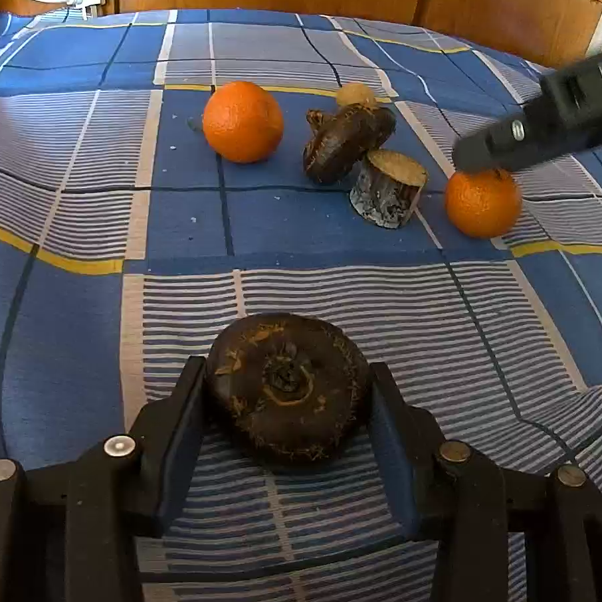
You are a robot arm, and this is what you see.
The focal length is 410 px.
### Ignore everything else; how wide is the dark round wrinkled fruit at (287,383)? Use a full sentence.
The dark round wrinkled fruit at (287,383) measures 1.7 in across.

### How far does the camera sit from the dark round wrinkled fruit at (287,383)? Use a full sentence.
The distance from the camera to the dark round wrinkled fruit at (287,383) is 4.0 in.

